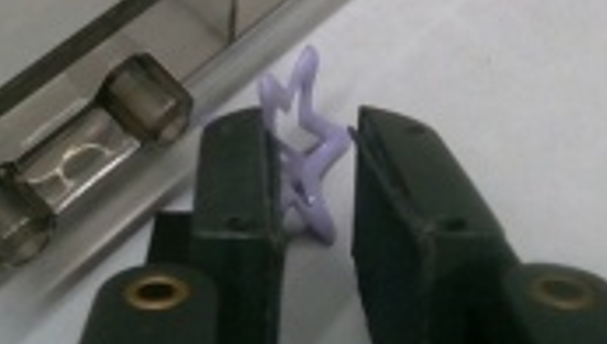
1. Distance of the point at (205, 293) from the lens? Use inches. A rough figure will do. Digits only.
3
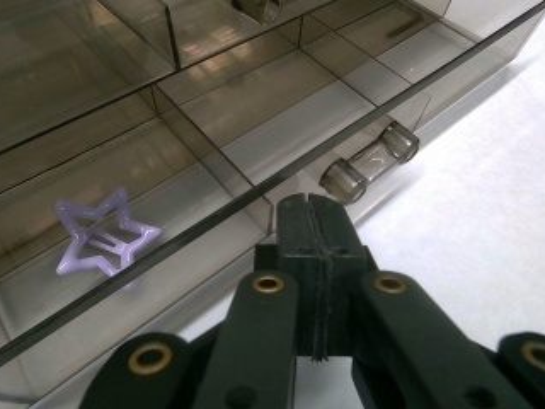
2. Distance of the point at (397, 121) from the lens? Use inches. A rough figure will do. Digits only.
5
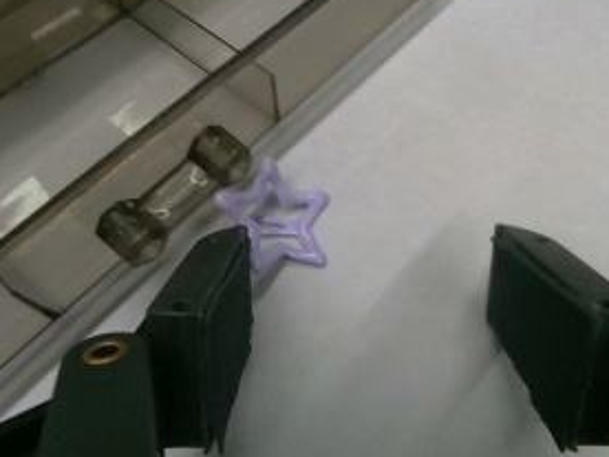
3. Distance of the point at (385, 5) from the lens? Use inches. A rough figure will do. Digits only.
6
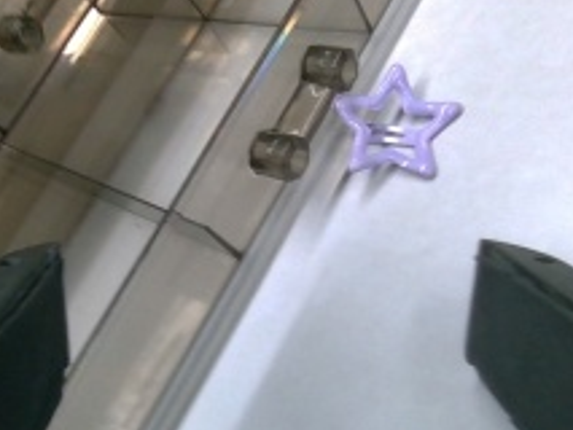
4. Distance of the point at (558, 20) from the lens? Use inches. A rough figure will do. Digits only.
6
